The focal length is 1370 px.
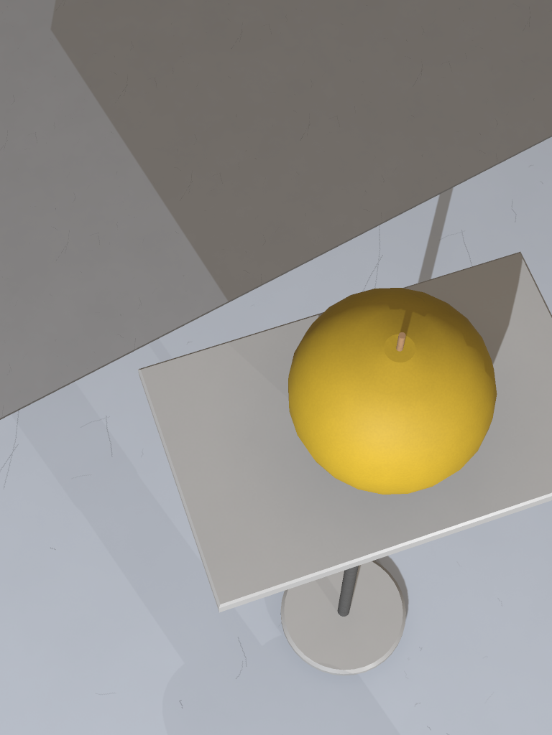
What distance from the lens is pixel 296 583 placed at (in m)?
0.530

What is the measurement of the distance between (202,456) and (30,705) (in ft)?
1.051

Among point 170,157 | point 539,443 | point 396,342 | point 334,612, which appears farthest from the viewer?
point 170,157

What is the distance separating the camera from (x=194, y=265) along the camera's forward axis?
1.758m

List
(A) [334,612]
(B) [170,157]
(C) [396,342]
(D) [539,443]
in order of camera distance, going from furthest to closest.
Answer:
(B) [170,157]
(A) [334,612]
(D) [539,443]
(C) [396,342]

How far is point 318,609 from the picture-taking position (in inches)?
32.22

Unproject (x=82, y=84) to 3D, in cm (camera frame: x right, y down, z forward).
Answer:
(-26.6, -38.9, 188.1)

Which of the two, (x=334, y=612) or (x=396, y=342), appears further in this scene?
(x=334, y=612)

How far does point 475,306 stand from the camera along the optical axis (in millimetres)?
579

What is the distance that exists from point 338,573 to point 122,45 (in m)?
1.250

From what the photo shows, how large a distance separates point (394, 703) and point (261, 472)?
1.013ft

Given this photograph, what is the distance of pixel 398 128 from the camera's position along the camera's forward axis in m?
1.852

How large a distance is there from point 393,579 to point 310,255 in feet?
3.205

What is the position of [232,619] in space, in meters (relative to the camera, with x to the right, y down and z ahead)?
(-0.026, 0.151, 0.824)

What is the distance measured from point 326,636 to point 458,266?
0.273 meters

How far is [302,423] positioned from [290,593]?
336mm

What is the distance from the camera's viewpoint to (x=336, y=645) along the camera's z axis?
2.655 feet

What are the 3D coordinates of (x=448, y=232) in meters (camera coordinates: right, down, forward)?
(0.118, -0.093, 0.941)

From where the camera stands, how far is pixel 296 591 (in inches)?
32.41

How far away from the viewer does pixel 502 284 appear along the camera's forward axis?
1.916 ft

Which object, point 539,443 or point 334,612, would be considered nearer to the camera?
point 539,443

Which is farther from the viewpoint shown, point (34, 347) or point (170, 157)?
point (170, 157)

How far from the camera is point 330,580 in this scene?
0.826 m
